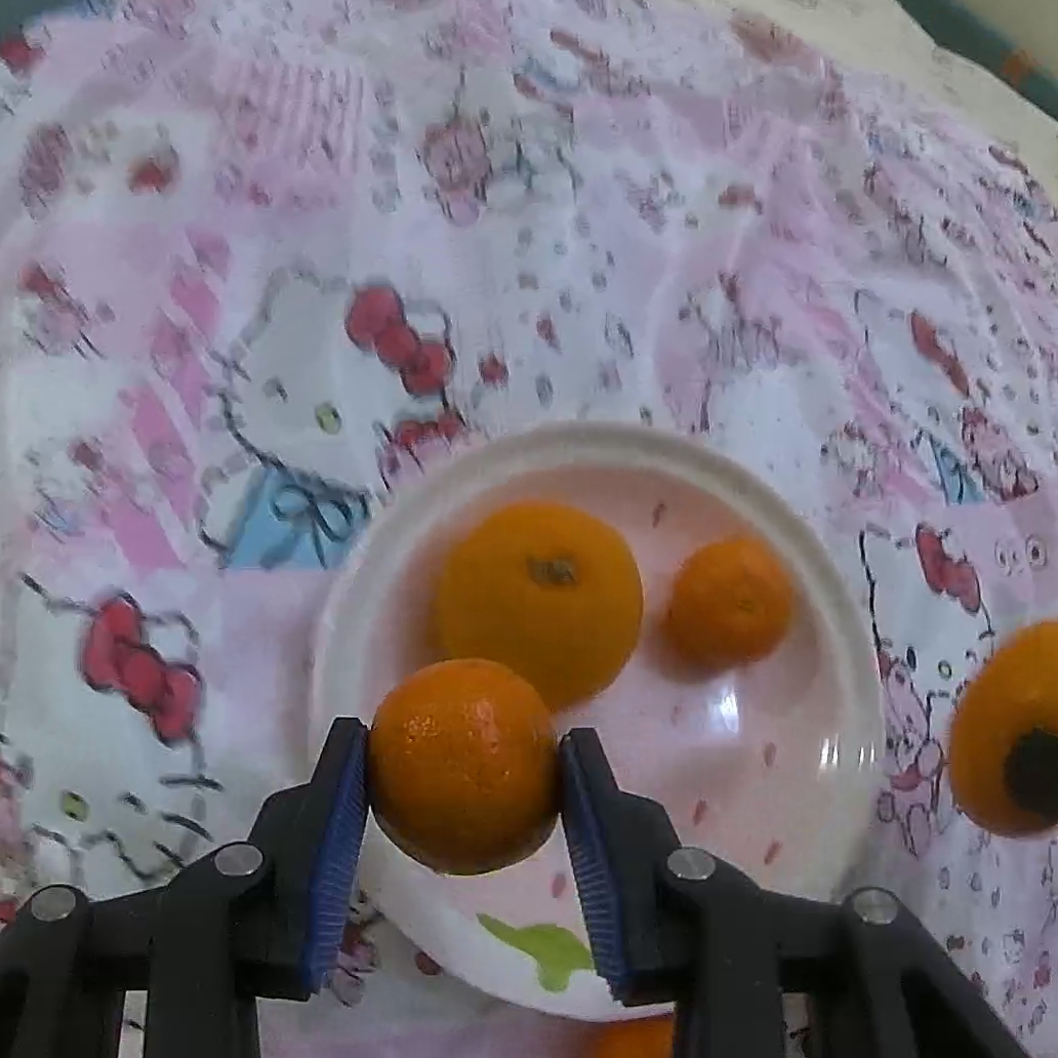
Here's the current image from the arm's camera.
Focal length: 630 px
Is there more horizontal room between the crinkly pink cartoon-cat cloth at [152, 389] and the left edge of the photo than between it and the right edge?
no

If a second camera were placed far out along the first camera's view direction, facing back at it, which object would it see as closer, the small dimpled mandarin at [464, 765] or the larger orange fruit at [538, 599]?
the larger orange fruit

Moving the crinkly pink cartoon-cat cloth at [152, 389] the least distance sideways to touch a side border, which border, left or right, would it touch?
left

